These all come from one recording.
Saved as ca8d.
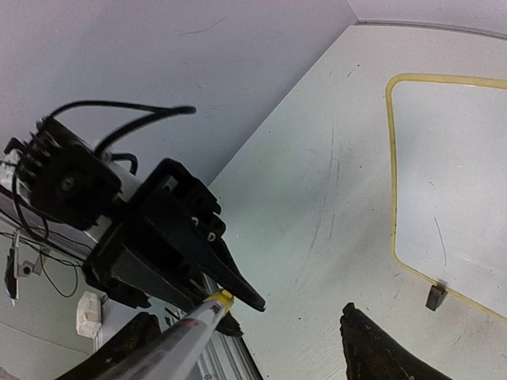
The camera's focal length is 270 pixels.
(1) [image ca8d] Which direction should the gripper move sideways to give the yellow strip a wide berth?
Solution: left
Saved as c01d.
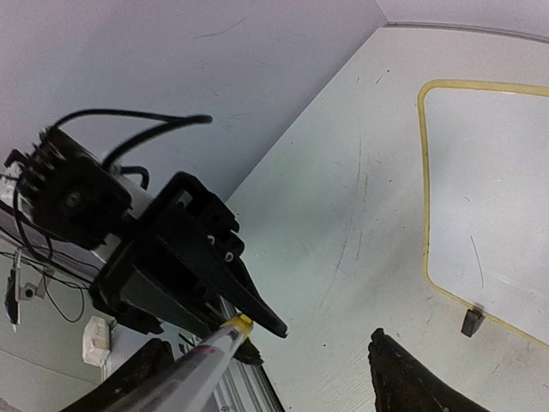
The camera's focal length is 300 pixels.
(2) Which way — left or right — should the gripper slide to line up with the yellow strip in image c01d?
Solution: right
